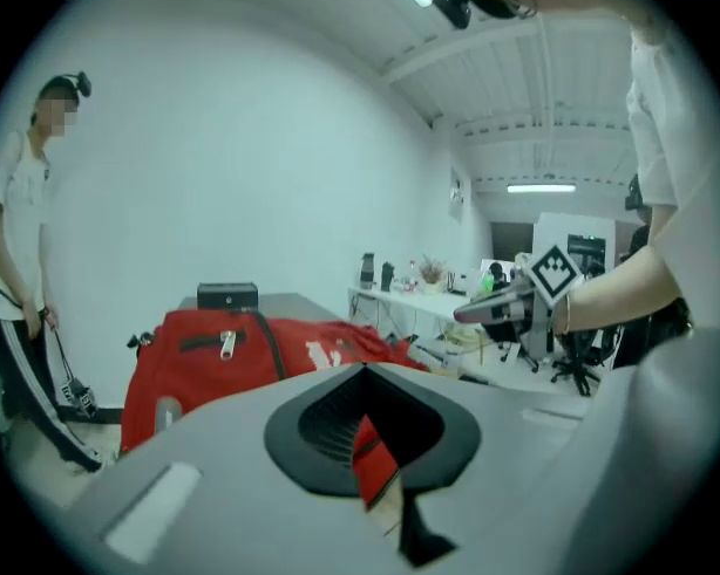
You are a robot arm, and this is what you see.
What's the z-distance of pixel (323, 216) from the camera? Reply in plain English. Along the camera's viewing axis, pixel (323, 216) is 40.1 inches out.
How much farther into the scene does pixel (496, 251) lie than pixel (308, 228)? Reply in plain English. The distance from the camera to pixel (496, 251) exceeds that to pixel (308, 228) by 121.2 inches.
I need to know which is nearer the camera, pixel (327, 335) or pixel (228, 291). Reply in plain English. Of pixel (327, 335) and pixel (228, 291), the one in front from the camera's view is pixel (327, 335).
